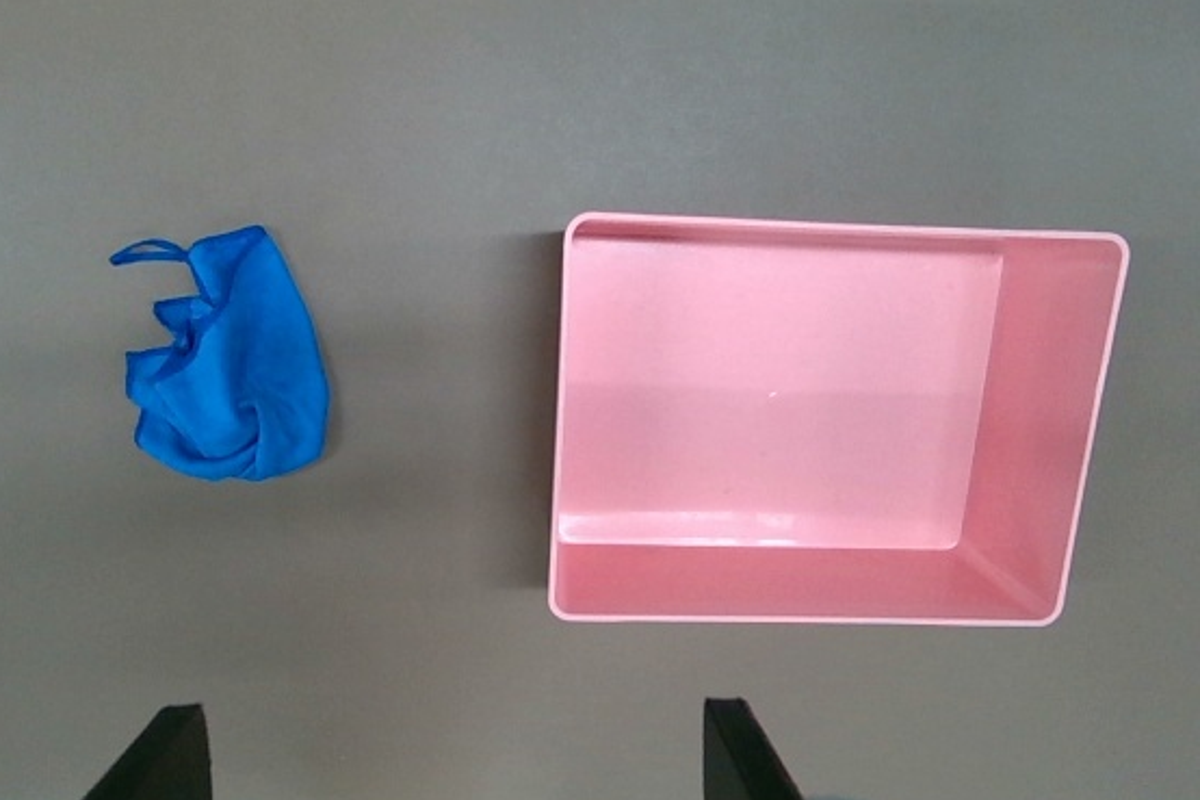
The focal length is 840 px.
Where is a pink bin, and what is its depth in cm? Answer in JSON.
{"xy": [822, 419], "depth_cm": 58.9}
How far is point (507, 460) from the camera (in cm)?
59.2
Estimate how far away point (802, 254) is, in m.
0.563
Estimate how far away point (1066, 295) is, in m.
0.515
